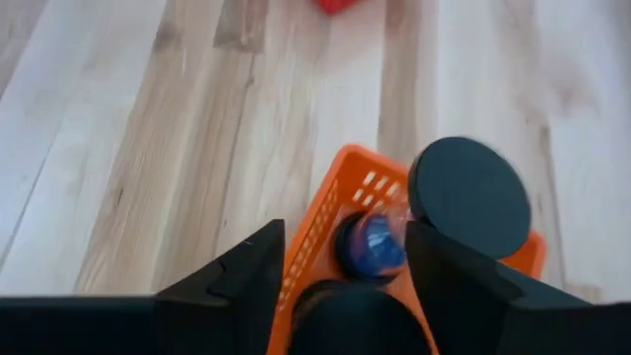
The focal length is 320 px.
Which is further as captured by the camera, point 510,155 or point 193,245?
point 510,155

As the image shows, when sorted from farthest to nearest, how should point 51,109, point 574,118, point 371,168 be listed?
point 574,118 > point 51,109 > point 371,168

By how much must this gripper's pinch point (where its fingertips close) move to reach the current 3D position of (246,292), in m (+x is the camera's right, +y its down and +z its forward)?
(-0.025, 0.005, -0.043)

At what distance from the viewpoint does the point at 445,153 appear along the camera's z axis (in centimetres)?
12.1

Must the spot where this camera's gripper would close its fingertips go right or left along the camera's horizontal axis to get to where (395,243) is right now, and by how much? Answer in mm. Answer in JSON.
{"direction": "right", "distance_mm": 30}

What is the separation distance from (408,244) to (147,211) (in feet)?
0.56

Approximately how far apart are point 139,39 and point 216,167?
0.12 m

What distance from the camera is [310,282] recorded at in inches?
7.74

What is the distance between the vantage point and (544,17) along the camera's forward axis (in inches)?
10.73

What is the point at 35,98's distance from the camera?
0.728 ft

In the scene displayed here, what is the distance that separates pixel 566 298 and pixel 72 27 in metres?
0.32

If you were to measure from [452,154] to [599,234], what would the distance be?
182 mm

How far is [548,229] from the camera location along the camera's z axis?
219mm

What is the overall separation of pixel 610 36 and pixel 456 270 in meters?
0.33

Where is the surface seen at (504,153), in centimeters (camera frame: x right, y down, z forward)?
(13.8, -2.0, 23.3)

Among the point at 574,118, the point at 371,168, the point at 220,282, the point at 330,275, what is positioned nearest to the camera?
the point at 220,282

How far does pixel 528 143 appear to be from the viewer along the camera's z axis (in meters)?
0.24

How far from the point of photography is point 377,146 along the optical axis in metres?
0.23

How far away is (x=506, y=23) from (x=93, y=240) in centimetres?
35.0

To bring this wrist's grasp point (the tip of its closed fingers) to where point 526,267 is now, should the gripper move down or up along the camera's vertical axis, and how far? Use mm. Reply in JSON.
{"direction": "down", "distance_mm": 24}

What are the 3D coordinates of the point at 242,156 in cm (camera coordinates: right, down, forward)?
(-5.0, -1.6, 22.0)

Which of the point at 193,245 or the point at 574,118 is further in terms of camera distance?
the point at 574,118

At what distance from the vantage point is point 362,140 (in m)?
0.23

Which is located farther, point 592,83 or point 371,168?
point 592,83

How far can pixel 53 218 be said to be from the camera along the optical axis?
0.20 metres

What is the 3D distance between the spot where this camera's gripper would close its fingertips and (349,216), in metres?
0.10

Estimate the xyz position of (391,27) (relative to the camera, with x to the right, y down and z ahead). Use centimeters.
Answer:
(6.2, -12.4, 25.9)
